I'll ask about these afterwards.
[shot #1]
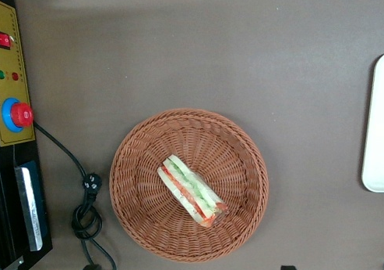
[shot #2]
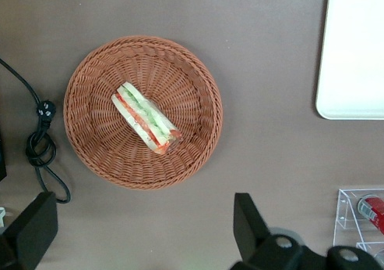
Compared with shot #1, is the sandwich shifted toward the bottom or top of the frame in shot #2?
top
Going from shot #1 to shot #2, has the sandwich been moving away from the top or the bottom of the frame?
the bottom
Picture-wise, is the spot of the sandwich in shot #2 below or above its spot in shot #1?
above
